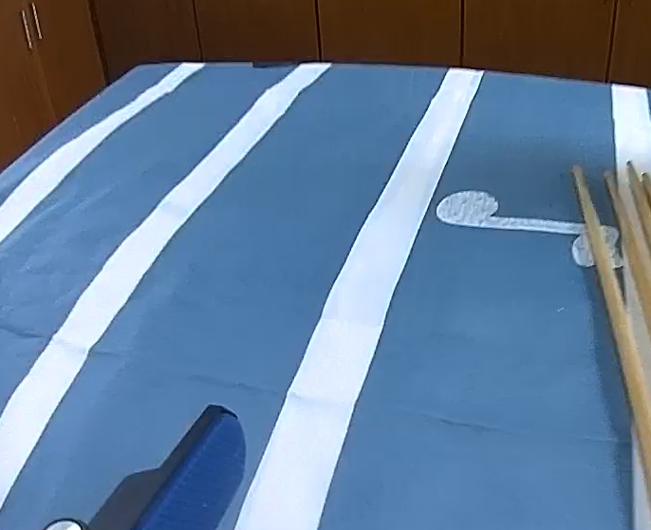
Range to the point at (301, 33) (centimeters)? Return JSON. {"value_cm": 148.5}
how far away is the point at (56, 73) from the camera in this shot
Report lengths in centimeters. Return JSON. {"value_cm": 154.6}
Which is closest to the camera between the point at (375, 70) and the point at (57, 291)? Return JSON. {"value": "point at (57, 291)"}
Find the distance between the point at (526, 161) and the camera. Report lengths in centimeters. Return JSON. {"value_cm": 33.3}
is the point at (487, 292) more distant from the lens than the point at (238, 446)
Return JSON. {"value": true}
